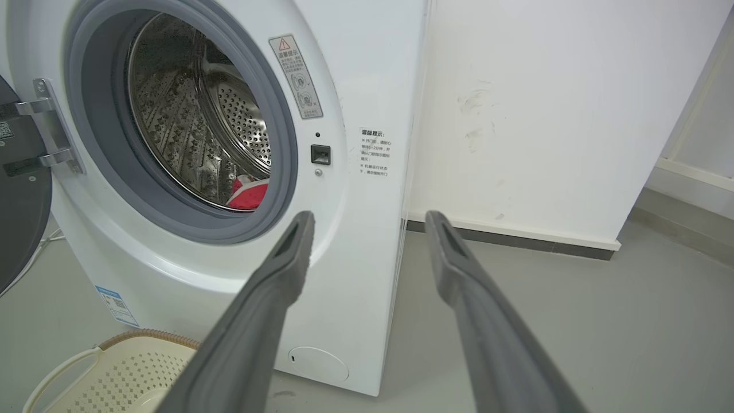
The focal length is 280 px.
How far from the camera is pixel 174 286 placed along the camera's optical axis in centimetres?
49.0

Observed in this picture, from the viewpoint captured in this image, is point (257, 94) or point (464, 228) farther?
point (464, 228)

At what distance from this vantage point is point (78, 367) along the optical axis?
16.56 inches

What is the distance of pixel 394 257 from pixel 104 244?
509 mm

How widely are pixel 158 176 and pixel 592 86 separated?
39.57 inches

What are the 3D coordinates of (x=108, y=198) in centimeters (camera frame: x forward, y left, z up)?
(45.2, 42.1, 0.7)

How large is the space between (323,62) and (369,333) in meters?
0.376

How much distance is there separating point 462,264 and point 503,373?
3.1 centimetres

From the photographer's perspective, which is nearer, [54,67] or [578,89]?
[54,67]

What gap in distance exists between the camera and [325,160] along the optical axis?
1.074ft

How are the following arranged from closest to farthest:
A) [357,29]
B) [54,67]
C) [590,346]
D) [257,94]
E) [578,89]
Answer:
[357,29]
[257,94]
[54,67]
[590,346]
[578,89]

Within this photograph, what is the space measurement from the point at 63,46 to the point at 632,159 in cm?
119.6

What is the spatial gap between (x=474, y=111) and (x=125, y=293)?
947mm

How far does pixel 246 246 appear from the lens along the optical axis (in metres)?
0.430

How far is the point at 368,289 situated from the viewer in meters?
0.384

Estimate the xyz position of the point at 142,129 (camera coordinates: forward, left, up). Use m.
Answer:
(0.485, 0.389, 0.128)

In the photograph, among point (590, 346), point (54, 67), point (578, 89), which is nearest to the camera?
point (54, 67)

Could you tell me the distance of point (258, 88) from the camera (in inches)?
11.85

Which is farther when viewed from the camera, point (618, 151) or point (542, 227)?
point (542, 227)

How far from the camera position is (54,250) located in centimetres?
87.8

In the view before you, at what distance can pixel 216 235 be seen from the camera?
42.9 centimetres

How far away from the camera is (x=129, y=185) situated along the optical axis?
17.02 inches

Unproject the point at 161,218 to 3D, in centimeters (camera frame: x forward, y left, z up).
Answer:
(44.4, 32.4, -2.4)
